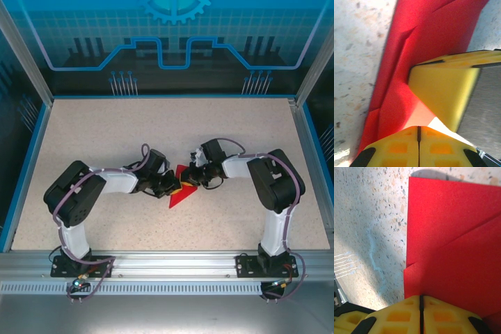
* **in-plane offset from the gripper axis to the paper near x=464, y=247:** right 17 millimeters, up 49 millimeters
